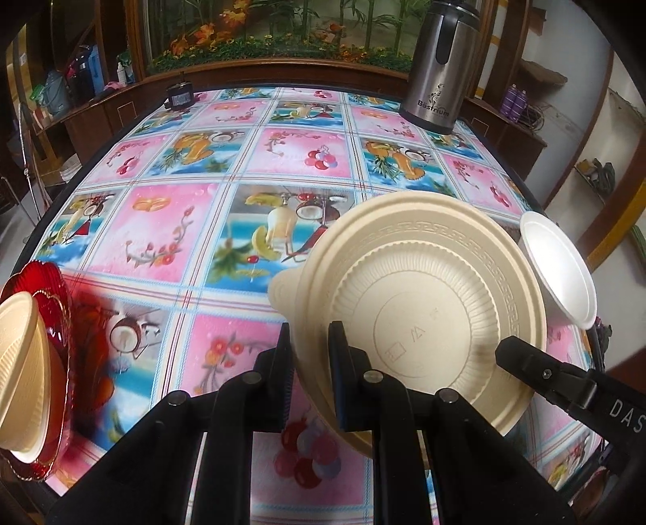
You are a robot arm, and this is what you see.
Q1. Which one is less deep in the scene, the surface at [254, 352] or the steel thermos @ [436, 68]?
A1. The surface at [254, 352] is in front.

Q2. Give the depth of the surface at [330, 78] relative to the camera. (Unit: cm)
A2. 96.1 centimeters.

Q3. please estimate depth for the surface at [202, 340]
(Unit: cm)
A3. Its depth is about 15.7 centimeters.

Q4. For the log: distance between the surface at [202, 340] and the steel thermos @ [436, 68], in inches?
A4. It comes to 21.4 inches.

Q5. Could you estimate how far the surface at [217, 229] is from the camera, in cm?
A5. 21.6 centimeters.

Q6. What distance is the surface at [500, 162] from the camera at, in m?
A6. About 0.384 meters from the camera.

